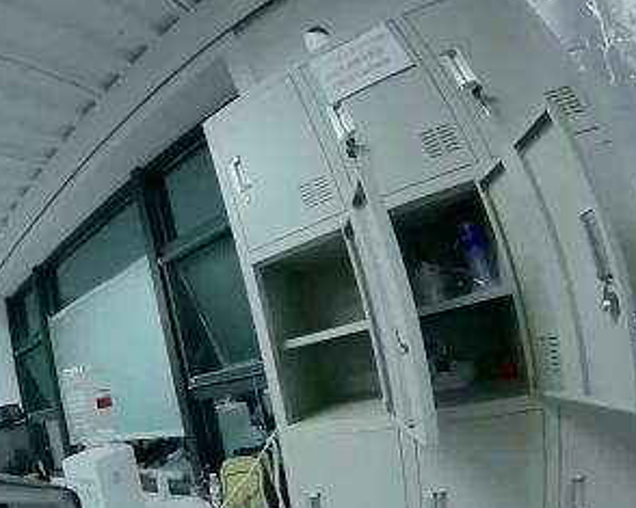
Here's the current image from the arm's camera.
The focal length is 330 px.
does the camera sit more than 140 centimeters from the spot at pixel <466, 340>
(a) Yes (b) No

(b) No

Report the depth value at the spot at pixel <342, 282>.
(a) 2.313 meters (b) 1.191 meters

(b) 1.191 meters

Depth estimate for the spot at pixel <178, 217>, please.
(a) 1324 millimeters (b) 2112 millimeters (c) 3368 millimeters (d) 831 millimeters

(b) 2112 millimeters

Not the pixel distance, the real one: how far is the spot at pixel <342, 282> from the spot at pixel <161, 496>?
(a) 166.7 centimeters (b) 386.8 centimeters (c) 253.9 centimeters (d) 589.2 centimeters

(a) 166.7 centimeters

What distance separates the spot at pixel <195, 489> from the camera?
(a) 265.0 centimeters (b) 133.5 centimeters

(b) 133.5 centimeters

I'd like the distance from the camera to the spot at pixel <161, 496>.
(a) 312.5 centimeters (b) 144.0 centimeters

(b) 144.0 centimeters

